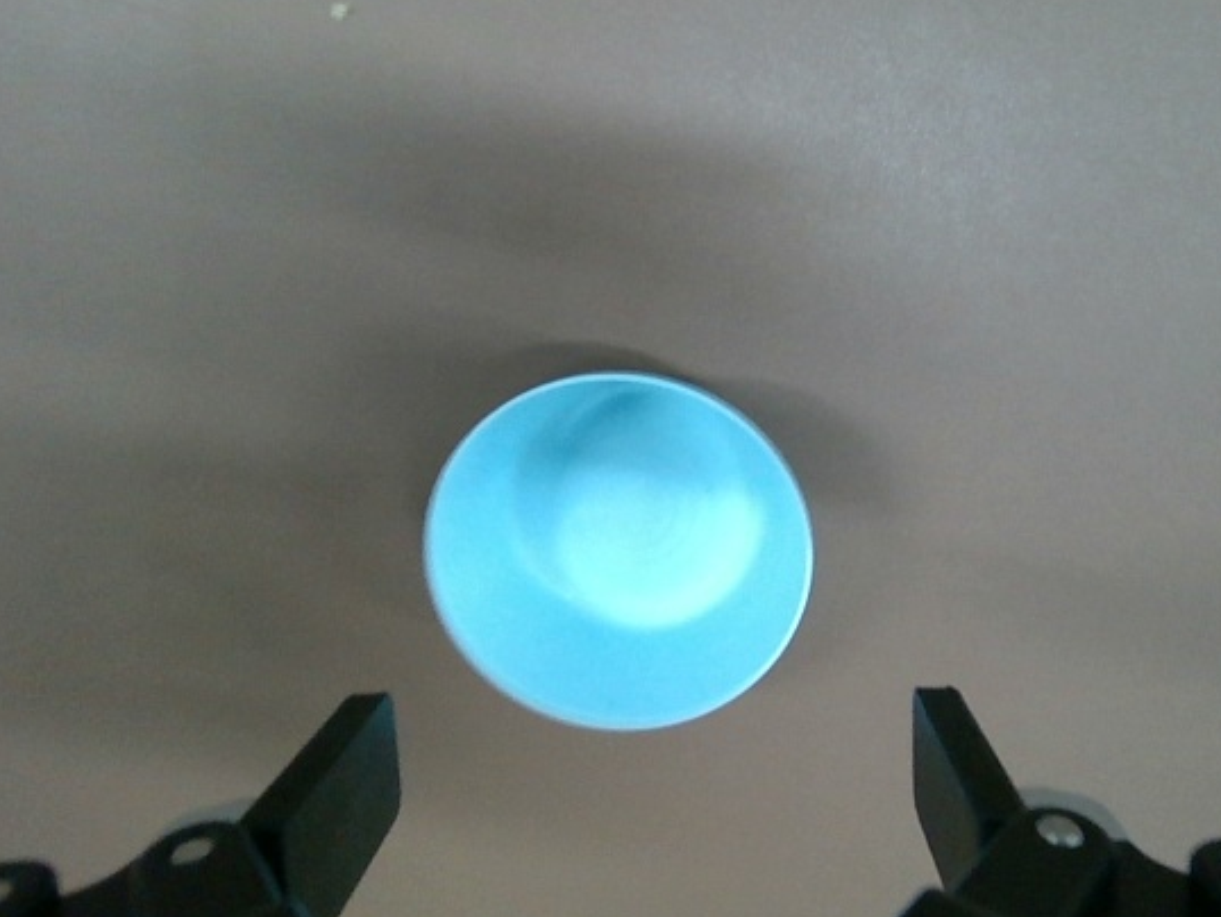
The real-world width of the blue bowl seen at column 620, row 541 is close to 0.126 m.
